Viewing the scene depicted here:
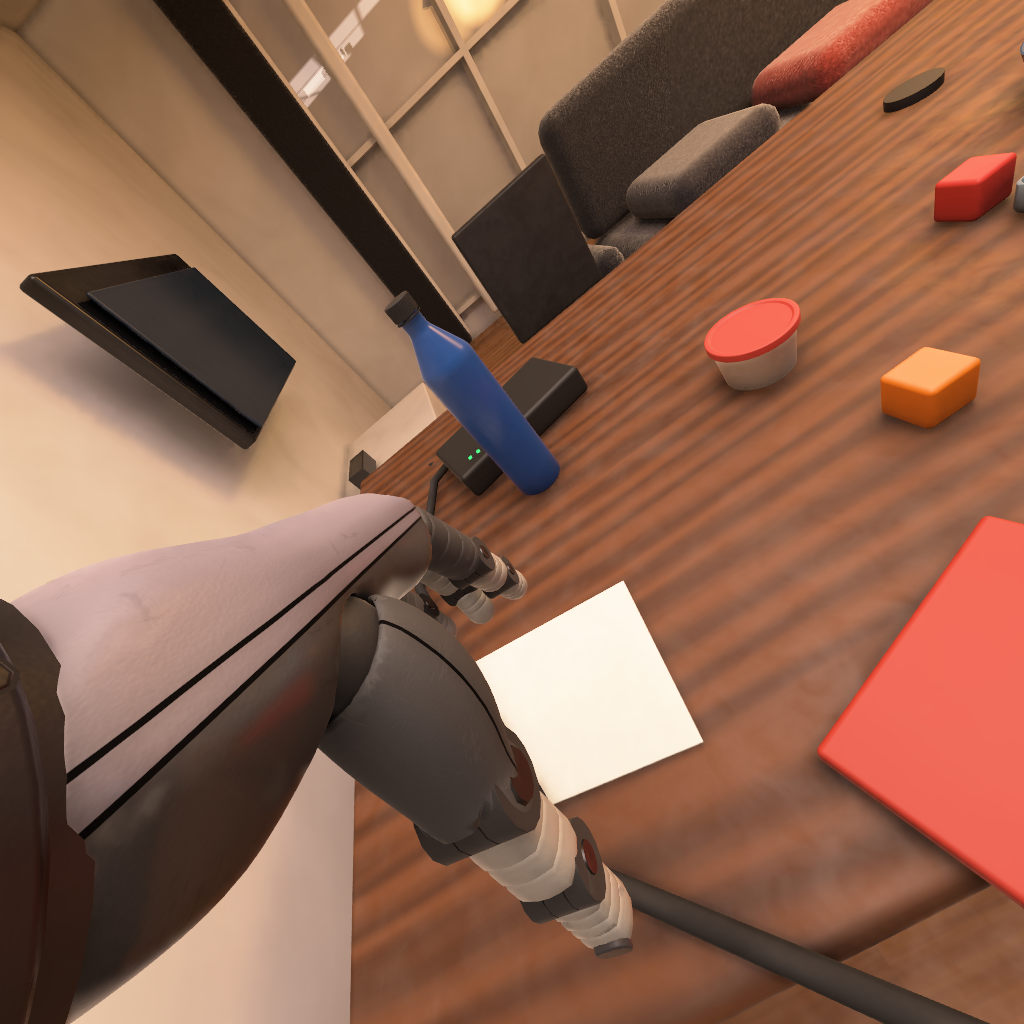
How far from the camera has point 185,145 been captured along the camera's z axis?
254.7 cm

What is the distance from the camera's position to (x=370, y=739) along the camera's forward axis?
2.72 inches

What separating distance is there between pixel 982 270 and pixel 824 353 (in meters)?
0.14

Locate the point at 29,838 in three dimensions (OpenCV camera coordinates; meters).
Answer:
(-0.036, 0.024, 0.031)

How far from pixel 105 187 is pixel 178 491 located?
1.87 meters

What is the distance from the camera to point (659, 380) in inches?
23.56

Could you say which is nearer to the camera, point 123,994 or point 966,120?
point 123,994

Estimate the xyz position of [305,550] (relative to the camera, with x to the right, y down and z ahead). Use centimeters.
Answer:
(-3.6, 0.7, 7.2)

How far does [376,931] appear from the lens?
0.36 metres

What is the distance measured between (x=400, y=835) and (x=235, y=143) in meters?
3.77

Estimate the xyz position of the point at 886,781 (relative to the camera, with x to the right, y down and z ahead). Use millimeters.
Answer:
(211, 152, 235)

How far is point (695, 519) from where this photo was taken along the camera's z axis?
0.43 m

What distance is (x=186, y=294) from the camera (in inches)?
52.95

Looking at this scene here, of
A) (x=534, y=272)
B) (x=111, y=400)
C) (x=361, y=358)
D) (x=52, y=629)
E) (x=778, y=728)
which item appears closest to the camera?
(x=52, y=629)

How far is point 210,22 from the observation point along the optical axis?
220.0cm

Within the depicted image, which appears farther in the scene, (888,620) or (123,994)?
(123,994)

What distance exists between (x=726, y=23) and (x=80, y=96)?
11.305 feet

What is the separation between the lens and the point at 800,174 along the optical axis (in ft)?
2.35

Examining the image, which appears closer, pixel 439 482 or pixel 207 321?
pixel 439 482

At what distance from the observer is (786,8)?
199.1 cm

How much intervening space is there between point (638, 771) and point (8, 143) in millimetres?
2675

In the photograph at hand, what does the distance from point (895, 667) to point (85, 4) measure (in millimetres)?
4165

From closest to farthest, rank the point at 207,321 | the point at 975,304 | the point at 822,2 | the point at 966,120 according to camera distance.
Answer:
the point at 975,304 → the point at 966,120 → the point at 207,321 → the point at 822,2
